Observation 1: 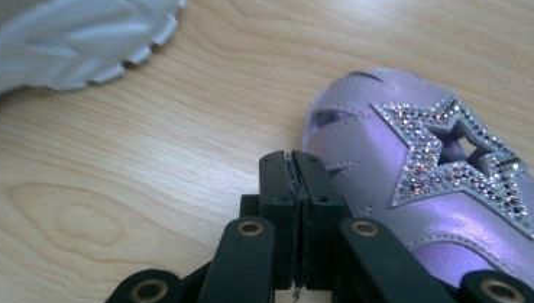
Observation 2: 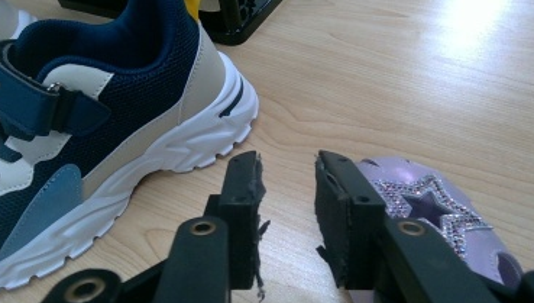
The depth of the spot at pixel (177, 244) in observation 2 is 64 mm.
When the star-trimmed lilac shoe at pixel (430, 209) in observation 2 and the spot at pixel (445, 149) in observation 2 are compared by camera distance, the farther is the spot at pixel (445, 149) in observation 2.
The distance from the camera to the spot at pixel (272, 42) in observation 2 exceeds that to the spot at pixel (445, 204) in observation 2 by 162 mm.
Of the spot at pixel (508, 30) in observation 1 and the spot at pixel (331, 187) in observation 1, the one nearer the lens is the spot at pixel (331, 187) in observation 1.
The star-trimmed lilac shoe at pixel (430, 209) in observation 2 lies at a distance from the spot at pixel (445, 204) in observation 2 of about 9 mm.
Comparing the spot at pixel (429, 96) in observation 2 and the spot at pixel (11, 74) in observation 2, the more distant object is the spot at pixel (429, 96) in observation 2.
